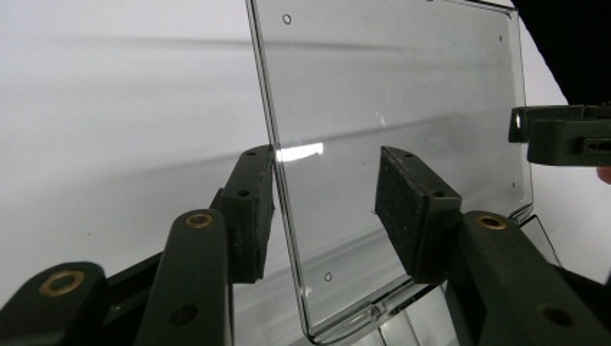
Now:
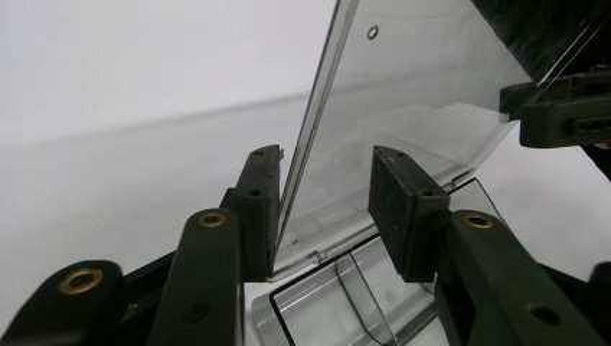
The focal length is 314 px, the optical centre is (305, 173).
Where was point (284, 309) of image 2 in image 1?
out of view
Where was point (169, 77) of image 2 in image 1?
[196, 48]
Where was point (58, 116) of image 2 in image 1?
[51, 80]
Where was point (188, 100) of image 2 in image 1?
[216, 80]
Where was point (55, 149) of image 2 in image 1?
[43, 125]
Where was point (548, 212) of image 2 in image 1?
[580, 251]
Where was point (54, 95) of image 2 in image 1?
[47, 53]
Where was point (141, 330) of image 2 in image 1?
on the gripper
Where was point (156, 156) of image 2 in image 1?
[172, 148]
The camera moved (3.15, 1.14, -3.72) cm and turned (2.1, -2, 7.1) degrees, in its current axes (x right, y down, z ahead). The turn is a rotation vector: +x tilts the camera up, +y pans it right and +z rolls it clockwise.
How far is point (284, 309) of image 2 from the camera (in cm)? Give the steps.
Match in image 1: out of view, so can't triangulate
Depth by eye ≈ 18.0 cm
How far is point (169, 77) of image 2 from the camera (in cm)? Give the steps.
Match in image 1: (196, 48)
Lens distortion: small
Corrected for the turn = (196, 48) rotated by (-2.1, 2, -7.1) degrees = (196, 76)
Shift in x = 196 − 169 = 27 px
Pixels from centre = 196 − 305 = -109 px
Depth = (focal length × move right − pixels from centre × move ahead) ÷ shift = (314 × 3.15 − (-109) × (-3.72)) ÷ 27 = (989.1 − 405.48) ÷ 27 = 583.62 ÷ 27 = 21.6 cm
